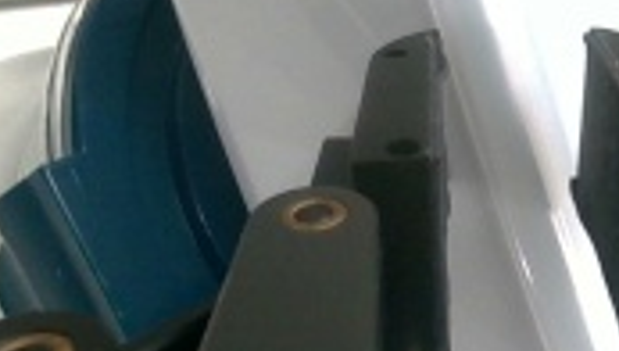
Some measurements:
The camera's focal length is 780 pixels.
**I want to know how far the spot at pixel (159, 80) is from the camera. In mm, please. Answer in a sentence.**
Seen from the camera, the spot at pixel (159, 80) lies at a depth of 169 mm.

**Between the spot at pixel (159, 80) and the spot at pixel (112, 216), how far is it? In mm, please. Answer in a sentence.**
Taking depth into account, the spot at pixel (112, 216) and the spot at pixel (159, 80) are 33 mm apart.

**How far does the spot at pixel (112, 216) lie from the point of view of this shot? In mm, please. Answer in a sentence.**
Along the camera's viewing axis, the spot at pixel (112, 216) is 151 mm out.

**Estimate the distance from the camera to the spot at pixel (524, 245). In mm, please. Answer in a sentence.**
In camera coordinates, the spot at pixel (524, 245) has a depth of 134 mm.

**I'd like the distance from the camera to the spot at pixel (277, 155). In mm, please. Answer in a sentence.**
In camera coordinates, the spot at pixel (277, 155) has a depth of 162 mm.

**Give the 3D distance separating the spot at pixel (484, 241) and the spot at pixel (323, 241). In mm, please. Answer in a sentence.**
A string stretched from the spot at pixel (484, 241) to the spot at pixel (323, 241) would measure 72 mm.

